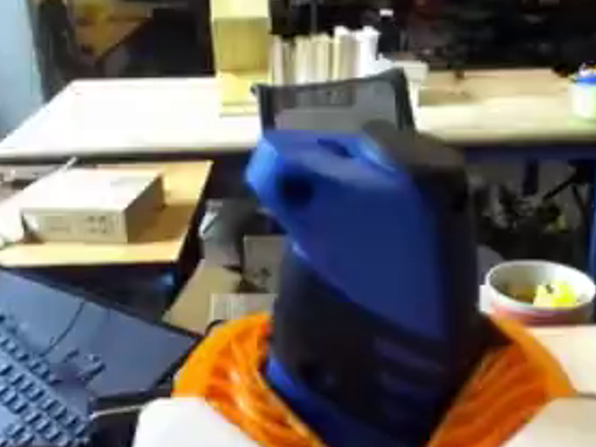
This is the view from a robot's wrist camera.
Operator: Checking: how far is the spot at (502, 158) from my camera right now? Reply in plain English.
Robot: The camera is 2.2 meters from the spot at (502, 158).
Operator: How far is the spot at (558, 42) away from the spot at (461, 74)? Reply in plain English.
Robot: My estimate is 2.1 meters.
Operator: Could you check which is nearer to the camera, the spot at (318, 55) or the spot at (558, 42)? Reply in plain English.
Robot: Should be the spot at (318, 55).
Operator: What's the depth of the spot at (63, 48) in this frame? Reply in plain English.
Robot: 3.2 meters or so.
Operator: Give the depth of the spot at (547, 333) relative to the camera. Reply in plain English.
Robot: 1.0 meters.
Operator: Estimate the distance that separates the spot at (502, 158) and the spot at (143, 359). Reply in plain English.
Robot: About 1.5 meters apart.
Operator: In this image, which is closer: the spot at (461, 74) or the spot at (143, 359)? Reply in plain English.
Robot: Should be the spot at (143, 359).
